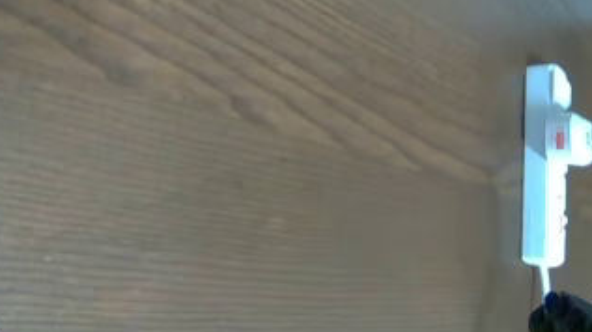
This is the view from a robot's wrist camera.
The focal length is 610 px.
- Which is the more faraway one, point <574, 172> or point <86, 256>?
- Point <574, 172>.
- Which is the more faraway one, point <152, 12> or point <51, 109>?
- Point <152, 12>.
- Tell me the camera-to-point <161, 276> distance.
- 301 mm.
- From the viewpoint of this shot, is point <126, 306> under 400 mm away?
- Yep.
